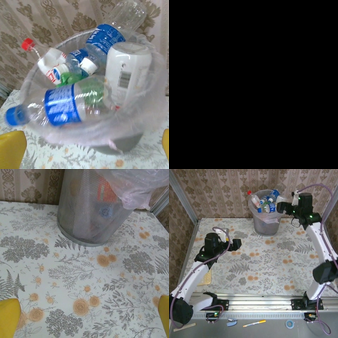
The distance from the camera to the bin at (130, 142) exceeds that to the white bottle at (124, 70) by 15cm.
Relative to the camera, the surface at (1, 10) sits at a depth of 38cm.
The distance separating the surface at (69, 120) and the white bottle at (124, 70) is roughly 10cm.
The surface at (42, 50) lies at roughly 32cm from the camera.
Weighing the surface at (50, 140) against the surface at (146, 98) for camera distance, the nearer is the surface at (146, 98).
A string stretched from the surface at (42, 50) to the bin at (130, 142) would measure 31cm.
